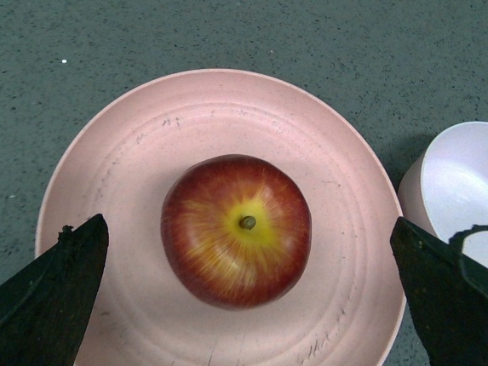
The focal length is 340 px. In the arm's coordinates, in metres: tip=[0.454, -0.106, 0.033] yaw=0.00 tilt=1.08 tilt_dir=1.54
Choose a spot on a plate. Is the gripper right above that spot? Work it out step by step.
Plate: pixel (182, 119)
Spot straight below the gripper: (226, 275)
Offset right in the image ≈ -0.026 m
Offset up in the image ≈ 0.119 m
Image right, in the arm's axes = (cos(yaw), sin(yaw)) = (cos(0.00), sin(0.00)) = (1.000, 0.000)
Image up, in the arm's axes = (-sin(yaw), cos(yaw)) = (0.000, 1.000)
Move = offset right × image right + offset up × image up = -0.026 × (1.000, 0.000) + 0.119 × (0.000, 1.000) = (-0.026, 0.119) m
Target = tip + move = (0.454, -0.106) + (-0.026, 0.119) = (0.428, 0.013) m
Distance to move = √((-0.026)² + 0.119²) = 0.122 m
Lined up (within 0.02 m)? 0.122 ≥ 0.02, so no
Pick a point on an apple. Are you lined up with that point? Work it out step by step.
Apple: pixel (237, 221)
Spot straight below the gripper: (226, 275)
Offset right in the image ≈ 0.004 m
Offset up in the image ≈ 0.023 m
Image right, in the arm's axes = (cos(yaw), sin(yaw)) = (cos(0.00), sin(0.00)) = (1.000, 0.000)
Image up, in the arm's axes = (-sin(yaw), cos(yaw)) = (0.000, 1.000)
Move = offset right × image right + offset up × image up = 0.004 × (1.000, 0.000) + 0.023 × (0.000, 1.000) = (0.004, 0.023) m
Target = tip + move = (0.454, -0.106) + (0.004, 0.023) = (0.458, -0.083) m
Distance to move = √(0.004² + 0.023²) = 0.023 m
Lined up (within 0.02 m)? 0.023 ≥ 0.02, so no
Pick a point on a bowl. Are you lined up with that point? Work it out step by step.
Bowl: pixel (443, 189)
Spot straight below the gripper: (226, 275)
Offset right in the image ≈ 0.176 m
Offset up in the image ≈ 0.087 m
Image right, in the arm's axes = (cos(yaw), sin(yaw)) = (cos(0.00), sin(0.00)) = (1.000, 0.000)
Image up, in the arm's axes = (-sin(yaw), cos(yaw)) = (0.000, 1.000)
Move = offset right × image right + offset up × image up = 0.176 × (1.000, 0.000) + 0.087 × (0.000, 1.000) = (0.176, 0.087) m
Target = tip + move = (0.454, -0.106) + (0.176, 0.087) = (0.630, -0.019) m
Distance to move = √(0.176² + 0.087²) = 0.196 m
Lined up (within 0.02 m)? 0.196 ≥ 0.02, so no
